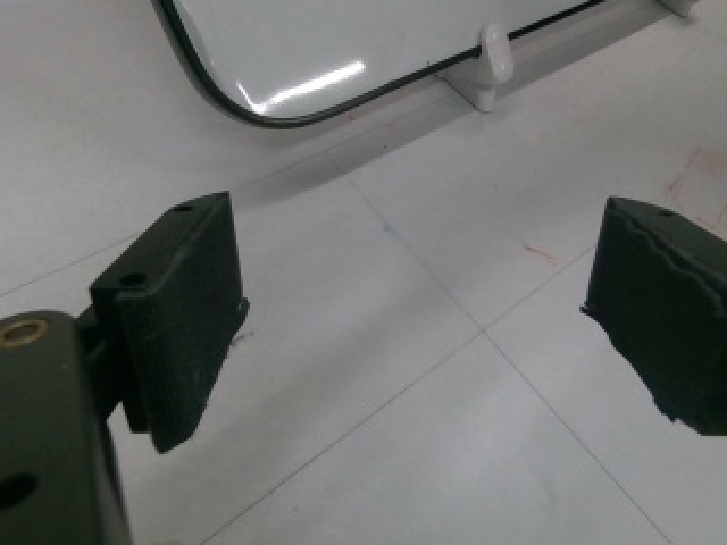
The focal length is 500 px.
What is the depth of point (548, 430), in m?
0.150
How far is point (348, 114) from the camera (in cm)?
20.6
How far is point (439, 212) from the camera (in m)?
0.187
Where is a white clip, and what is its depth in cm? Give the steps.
Location: (480, 73)
Endpoints: (463, 96), (510, 44)
Apparent size = sqrt((510 - 463)^2 + (96 - 44)^2) = 70 px
Real size ≈ 2.9 cm
Distance from the camera = focal length * real size / apparent size = 500 * 2.9 / 70 = 20.7 cm
